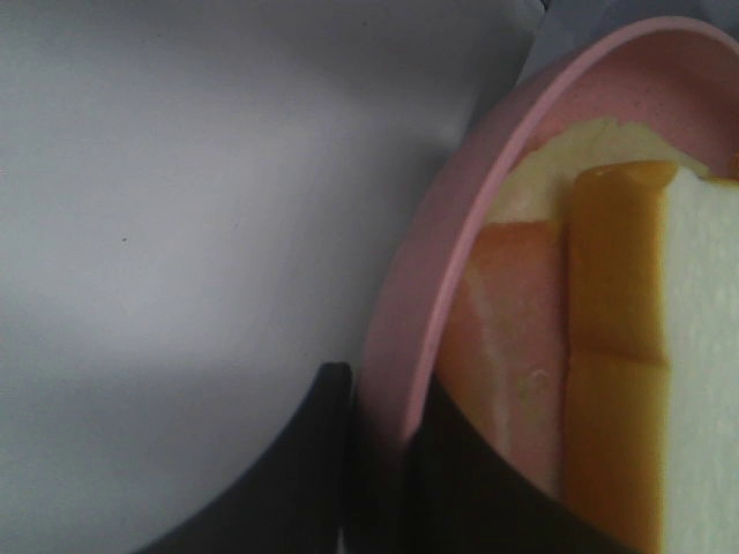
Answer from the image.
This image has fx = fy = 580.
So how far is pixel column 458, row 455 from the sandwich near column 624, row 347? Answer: About 52 millimetres.
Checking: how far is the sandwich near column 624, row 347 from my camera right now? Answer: Estimated at 116 millimetres.
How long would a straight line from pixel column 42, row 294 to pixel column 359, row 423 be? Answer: 123 millimetres or so.
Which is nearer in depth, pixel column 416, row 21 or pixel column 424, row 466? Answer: Pixel column 424, row 466 sits closer.
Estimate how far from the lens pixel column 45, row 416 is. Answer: Approximately 178 millimetres.
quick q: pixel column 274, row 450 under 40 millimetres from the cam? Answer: no
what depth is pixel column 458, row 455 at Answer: The depth is 81 millimetres.
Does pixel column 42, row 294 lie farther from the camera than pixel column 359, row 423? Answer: yes
